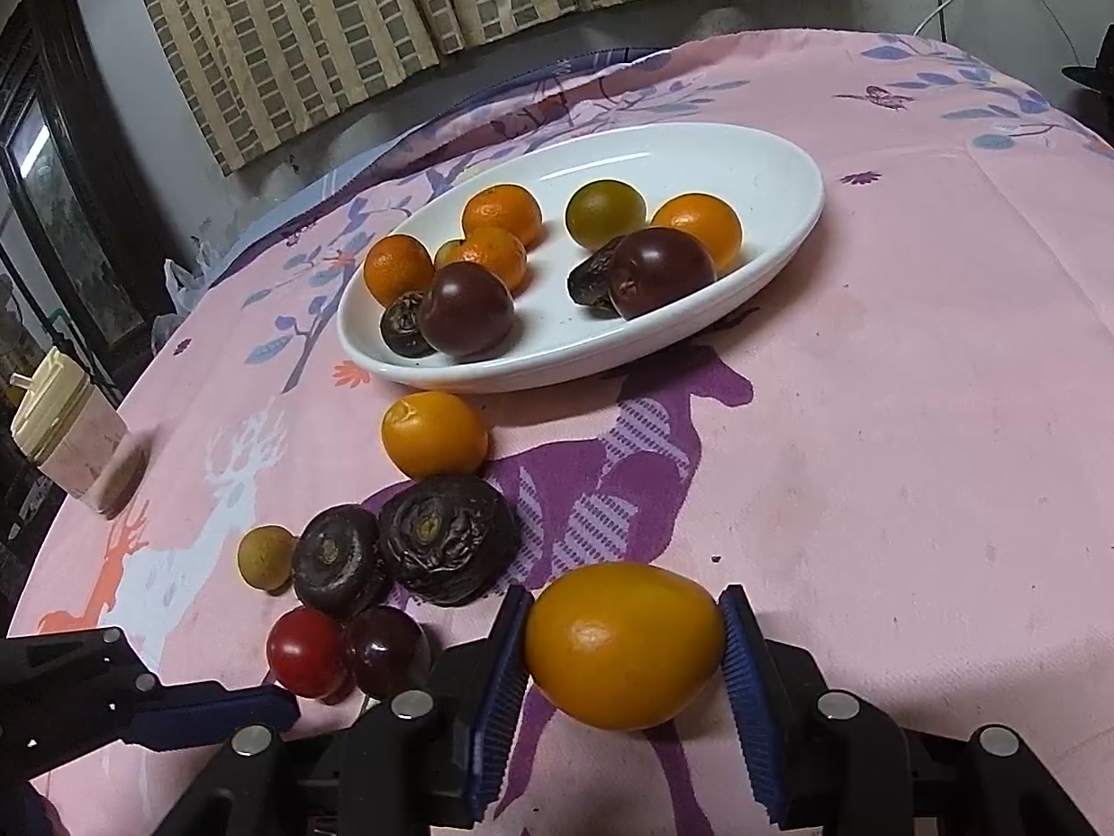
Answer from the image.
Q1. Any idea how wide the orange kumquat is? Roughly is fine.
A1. 0.04 meters

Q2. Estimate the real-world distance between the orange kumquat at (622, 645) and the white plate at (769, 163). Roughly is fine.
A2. 0.27 meters

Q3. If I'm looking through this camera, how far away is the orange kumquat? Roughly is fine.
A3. 0.10 meters

